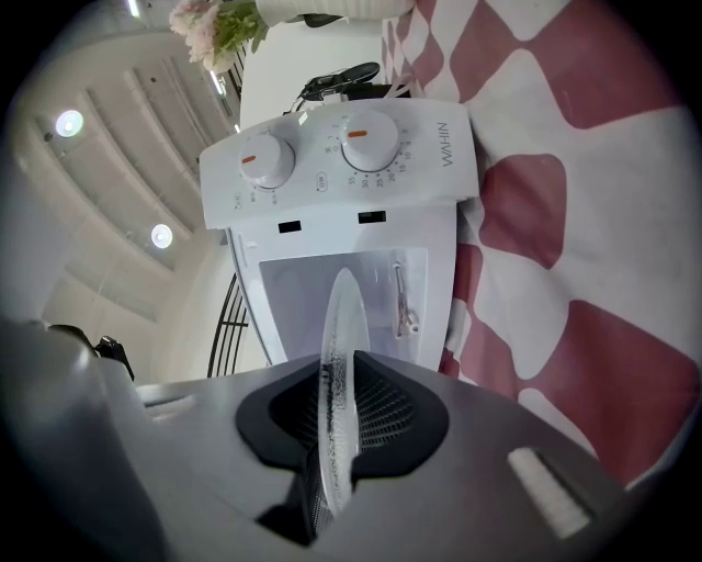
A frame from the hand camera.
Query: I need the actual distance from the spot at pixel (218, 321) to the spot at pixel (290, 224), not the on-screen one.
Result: 370.2 centimetres
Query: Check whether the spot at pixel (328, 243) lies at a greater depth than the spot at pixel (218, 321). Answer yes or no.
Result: No
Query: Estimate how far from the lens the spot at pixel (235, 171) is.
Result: 10.6 centimetres
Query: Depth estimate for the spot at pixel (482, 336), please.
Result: 12.5 centimetres
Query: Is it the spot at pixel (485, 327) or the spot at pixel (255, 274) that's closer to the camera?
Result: The spot at pixel (485, 327)
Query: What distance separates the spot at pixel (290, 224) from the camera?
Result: 15.0 centimetres
